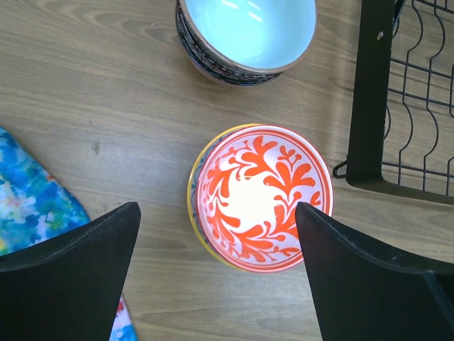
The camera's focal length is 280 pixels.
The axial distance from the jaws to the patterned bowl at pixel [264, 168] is 3.5 in.
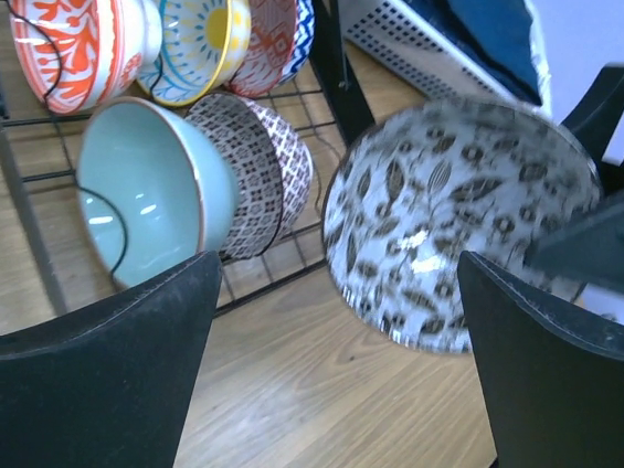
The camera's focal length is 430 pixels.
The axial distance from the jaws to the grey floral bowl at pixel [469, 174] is 2.7 in.
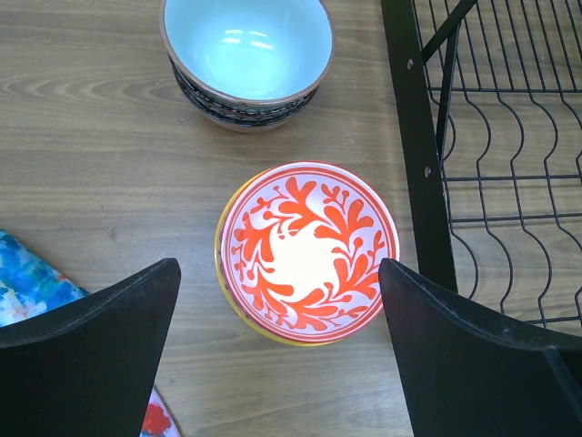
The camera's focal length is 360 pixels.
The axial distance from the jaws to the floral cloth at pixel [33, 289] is 1.6 in.
